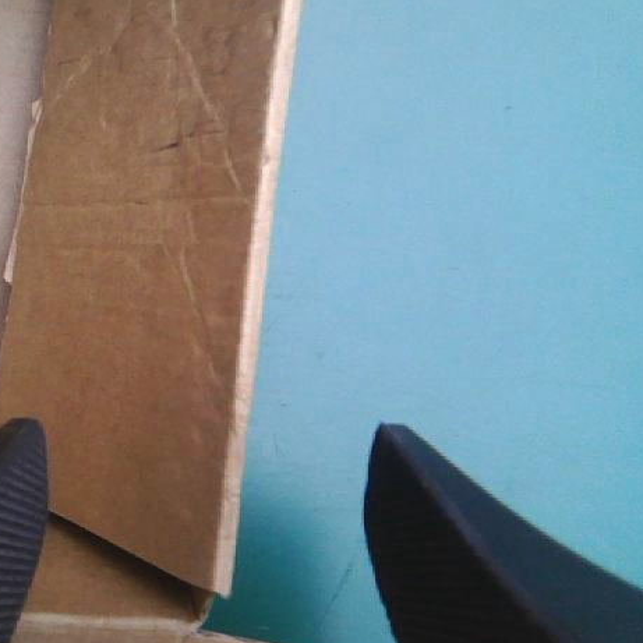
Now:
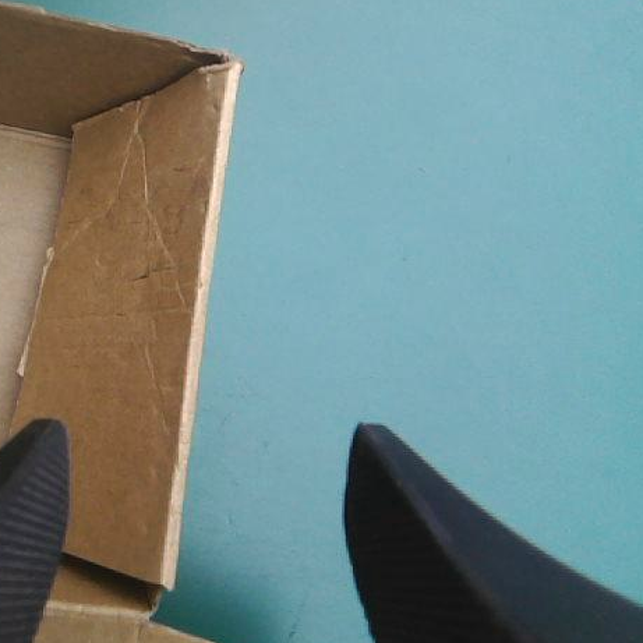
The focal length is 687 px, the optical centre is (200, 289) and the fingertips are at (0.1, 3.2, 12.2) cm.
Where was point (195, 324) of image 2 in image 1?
[259, 222]
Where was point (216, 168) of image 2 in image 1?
out of view
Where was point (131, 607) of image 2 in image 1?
[172, 615]
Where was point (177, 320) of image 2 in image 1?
[229, 214]
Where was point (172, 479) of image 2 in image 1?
[226, 450]
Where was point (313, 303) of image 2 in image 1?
[385, 174]
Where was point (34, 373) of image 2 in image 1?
[24, 280]
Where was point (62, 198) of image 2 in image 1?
[48, 26]
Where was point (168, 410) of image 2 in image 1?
[218, 351]
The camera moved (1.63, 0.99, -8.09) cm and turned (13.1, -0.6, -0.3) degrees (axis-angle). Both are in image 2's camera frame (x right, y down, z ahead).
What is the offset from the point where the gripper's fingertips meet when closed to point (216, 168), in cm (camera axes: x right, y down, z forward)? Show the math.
Same point in image 1: out of view, so can't triangulate
Depth ≈ 22.7 cm
Right of the camera = (x - centre x) * depth / focal length = (216 - 200) * 22.7 / 687 = 0.5 cm
Down from the camera = (y - centre y) * depth / focal length = (168 - 289) * 22.7 / 687 = -4.0 cm
From the fingertips = (right, down, depth) - fingertips = (0.5, -4.0, 22.7) - (0.1, 3.2, 12.2) = (0.4, -7.2, 10.5) cm
Between the fingers? no
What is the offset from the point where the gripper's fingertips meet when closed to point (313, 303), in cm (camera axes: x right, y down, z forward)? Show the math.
Same point in image 1: (385, 174)
Lens distortion: small
Corrected for the turn = (385, 174) rotated by (-13.1, 0.6, 0.3) degrees = (391, 333)
Parallax in x = 391 - 313 = 78 px
Pixels from centre = 391 - 200 = 191 px
Depth = (focal length * move right - pixels from centre * move ahead) / parallax = (687 * 1.63 - 191 * (-8.09)) / 78 = (1119.81 - (-1545.19)) / 78 = 2665 / 78 = 34.2 cm
Right of the camera = (x - centre x) * depth / focal length = (313 - 200) * 34.2 / 687 = 5.6 cm
Down from the camera = (y - centre y) * depth / focal length = (303 - 289) * 34.2 / 687 = 0.7 cm
From the fingertips = (right, down, depth) - fingertips = (5.6, 0.7, 34.2) - (0.1, 3.2, 12.2) = (5.5, -2.5, 22.0) cm
Between the fingers? no
